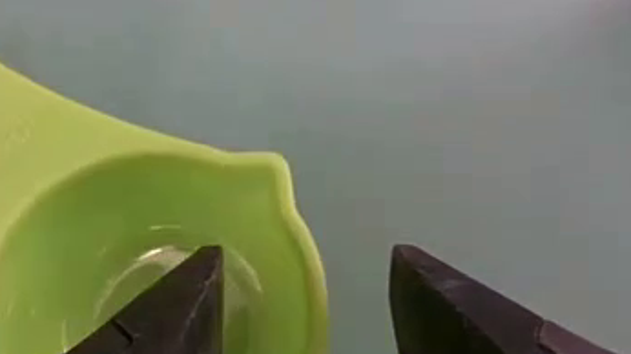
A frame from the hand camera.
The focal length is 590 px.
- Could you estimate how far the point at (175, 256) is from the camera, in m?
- roughly 0.14 meters
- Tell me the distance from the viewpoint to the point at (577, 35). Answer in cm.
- roughly 19 centimeters
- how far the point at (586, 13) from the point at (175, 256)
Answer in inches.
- roughly 6 inches
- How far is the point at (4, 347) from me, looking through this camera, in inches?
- roughly 5 inches
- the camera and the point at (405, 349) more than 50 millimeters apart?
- yes
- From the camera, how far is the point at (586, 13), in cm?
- roughly 19 centimeters
